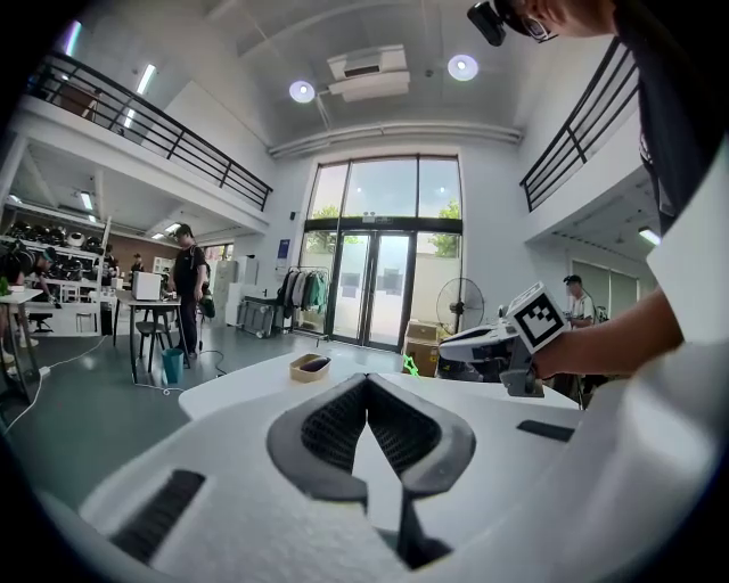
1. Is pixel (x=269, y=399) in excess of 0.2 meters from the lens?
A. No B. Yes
B.
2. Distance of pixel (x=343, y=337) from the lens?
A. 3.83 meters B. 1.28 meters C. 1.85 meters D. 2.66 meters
A.
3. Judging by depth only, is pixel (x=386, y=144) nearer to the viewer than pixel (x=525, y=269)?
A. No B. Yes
A.
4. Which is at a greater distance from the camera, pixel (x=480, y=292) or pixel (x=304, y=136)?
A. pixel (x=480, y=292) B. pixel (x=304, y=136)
B.
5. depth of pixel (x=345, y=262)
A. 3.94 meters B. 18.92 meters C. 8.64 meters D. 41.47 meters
A.
